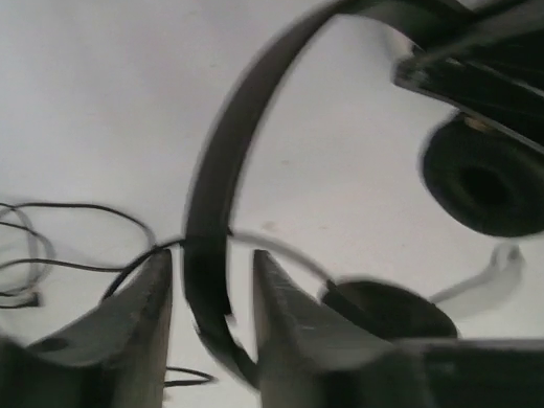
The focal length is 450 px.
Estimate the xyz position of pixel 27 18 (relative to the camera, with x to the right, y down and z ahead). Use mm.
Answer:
(-268, -205, 465)

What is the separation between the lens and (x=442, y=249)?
478 mm

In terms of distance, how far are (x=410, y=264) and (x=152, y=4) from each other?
0.397 m

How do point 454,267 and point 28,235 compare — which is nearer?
point 28,235

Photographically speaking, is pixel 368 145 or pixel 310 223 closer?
pixel 310 223

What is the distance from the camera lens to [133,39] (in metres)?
0.481

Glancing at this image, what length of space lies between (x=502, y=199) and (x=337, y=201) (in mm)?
254

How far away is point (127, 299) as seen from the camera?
0.095 meters

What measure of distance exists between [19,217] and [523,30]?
1.363 ft

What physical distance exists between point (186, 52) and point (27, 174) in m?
0.212

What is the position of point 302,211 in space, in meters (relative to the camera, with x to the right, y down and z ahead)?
(0.030, 0.008, 0.462)

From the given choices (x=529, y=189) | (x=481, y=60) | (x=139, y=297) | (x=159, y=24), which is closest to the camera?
(x=139, y=297)

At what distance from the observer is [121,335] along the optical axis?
74 millimetres

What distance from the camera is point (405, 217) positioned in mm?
480

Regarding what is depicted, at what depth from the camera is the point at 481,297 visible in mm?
471

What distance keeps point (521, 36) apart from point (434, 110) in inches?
14.44

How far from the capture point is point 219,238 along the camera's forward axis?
12.8 cm

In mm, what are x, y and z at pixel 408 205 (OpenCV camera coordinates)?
(139, 2, 484)

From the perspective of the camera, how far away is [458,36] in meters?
0.186

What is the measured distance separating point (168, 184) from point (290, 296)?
0.360m

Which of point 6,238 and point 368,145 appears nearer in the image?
point 6,238

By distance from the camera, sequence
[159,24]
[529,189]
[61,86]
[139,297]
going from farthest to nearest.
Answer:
[159,24], [61,86], [529,189], [139,297]

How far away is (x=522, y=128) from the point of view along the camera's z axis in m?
0.192
